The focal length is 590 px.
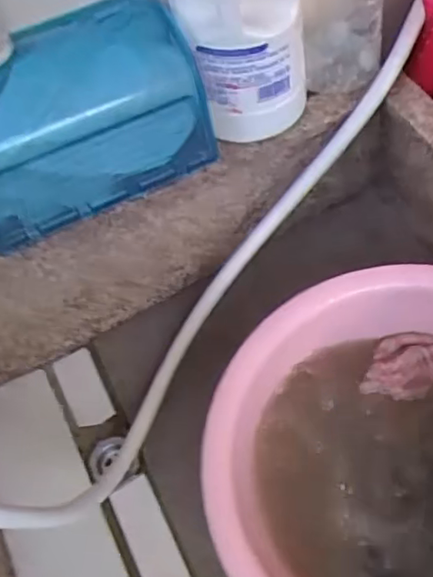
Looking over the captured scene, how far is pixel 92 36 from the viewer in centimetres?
49.8

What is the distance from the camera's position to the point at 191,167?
56.0 cm

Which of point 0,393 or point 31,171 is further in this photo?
point 0,393

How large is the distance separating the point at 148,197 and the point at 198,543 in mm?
344

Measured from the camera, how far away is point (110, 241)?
0.610 meters

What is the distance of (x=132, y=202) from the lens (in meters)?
0.562

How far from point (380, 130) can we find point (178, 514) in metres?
0.466

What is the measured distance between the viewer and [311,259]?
686 millimetres

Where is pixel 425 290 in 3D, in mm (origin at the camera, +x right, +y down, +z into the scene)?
(196, 2, 537)

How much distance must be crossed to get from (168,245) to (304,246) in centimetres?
16.2

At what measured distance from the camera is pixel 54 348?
686 millimetres

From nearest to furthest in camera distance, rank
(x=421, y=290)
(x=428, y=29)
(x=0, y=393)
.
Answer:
(x=421, y=290) → (x=428, y=29) → (x=0, y=393)

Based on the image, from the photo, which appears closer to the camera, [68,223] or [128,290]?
[68,223]

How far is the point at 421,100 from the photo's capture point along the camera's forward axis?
590mm

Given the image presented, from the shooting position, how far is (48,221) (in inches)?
20.92

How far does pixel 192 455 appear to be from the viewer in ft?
2.053

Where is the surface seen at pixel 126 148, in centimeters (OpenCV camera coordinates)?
(-7.3, -11.6, 51.7)

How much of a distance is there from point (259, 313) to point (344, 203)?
17.3cm

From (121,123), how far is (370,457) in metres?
0.366

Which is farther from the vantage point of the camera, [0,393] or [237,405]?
[0,393]

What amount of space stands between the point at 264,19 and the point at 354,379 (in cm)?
33.1

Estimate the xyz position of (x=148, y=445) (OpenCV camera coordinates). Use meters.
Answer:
(-0.070, 0.167, 0.626)

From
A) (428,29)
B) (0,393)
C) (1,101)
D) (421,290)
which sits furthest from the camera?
(0,393)
